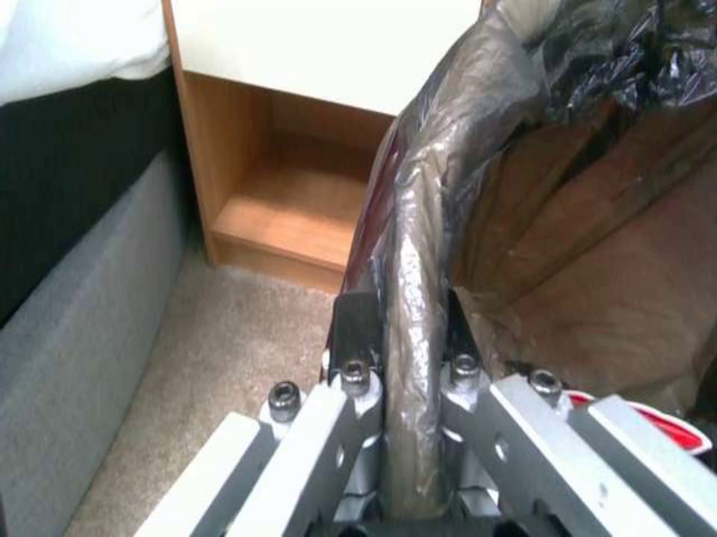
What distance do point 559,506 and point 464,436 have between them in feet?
0.103

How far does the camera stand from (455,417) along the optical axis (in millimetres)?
99

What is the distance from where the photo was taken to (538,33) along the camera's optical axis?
0.442ft

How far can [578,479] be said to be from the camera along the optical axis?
0.066m

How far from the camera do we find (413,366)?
0.100 meters

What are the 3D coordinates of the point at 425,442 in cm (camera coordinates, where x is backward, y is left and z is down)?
(-9.5, -1.8, 3.4)

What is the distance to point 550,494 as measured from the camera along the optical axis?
2.82 inches

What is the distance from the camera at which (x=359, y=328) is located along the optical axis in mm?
112

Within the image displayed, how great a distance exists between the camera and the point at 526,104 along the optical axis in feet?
0.423

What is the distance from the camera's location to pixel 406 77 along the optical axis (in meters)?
0.411

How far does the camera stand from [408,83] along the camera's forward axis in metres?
0.415

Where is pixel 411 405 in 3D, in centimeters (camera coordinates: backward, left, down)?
(-9.8, -1.4, 2.7)

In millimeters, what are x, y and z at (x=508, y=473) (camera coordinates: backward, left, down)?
(-84, -35, 35)
